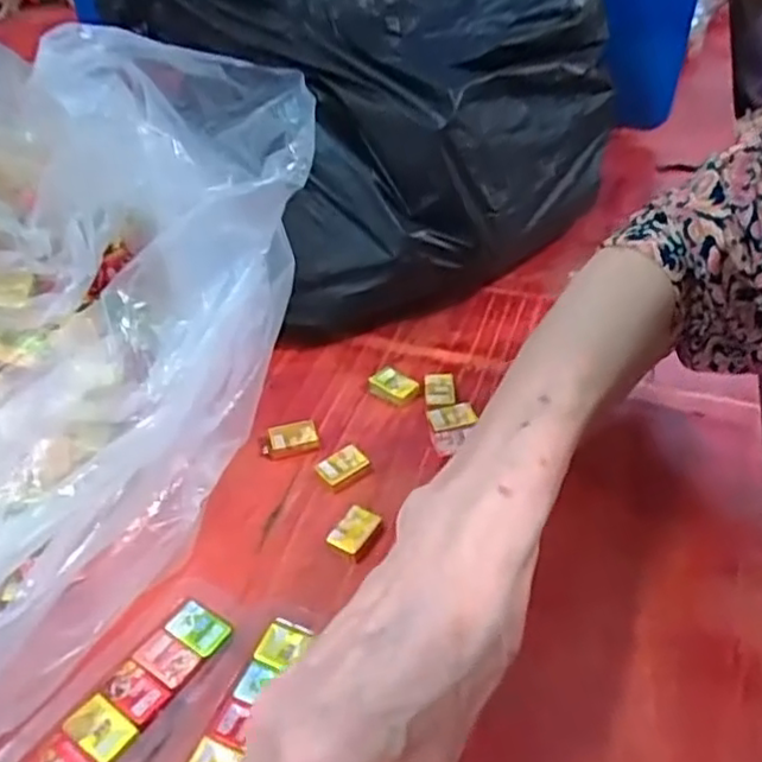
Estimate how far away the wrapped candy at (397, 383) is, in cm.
43.8
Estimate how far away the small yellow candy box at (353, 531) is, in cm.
36.5
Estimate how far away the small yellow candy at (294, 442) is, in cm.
40.5
